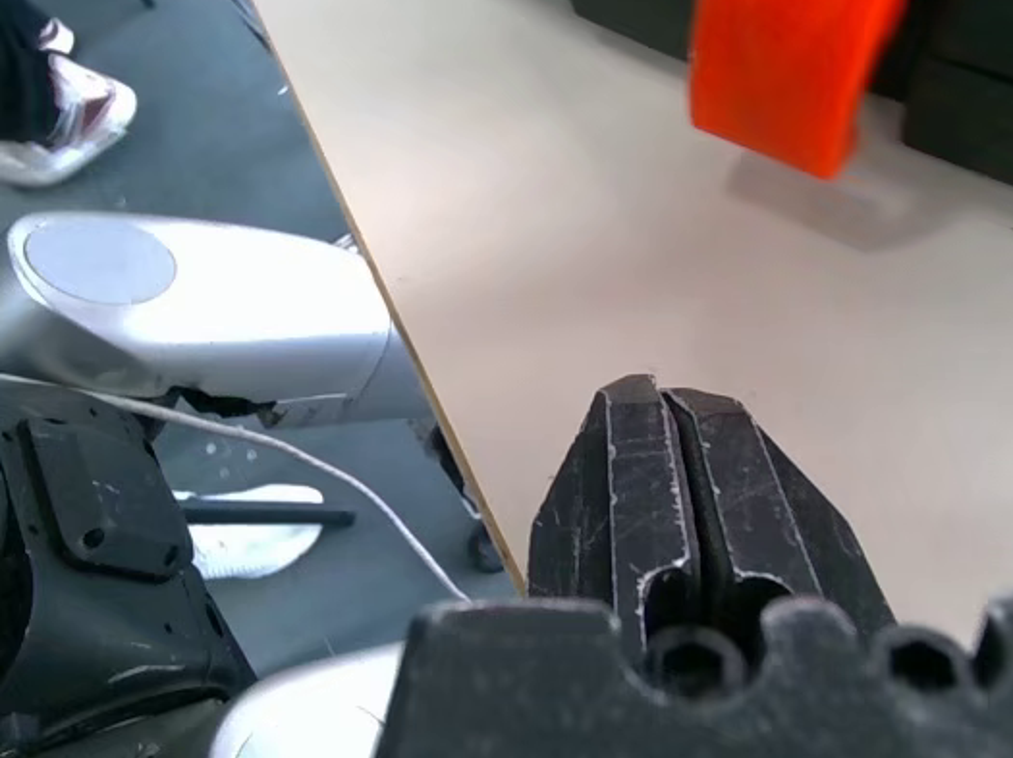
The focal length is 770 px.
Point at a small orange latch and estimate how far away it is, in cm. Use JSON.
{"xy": [799, 10], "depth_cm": 10.9}
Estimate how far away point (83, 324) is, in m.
0.302
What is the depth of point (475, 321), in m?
0.147
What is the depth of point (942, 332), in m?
0.128
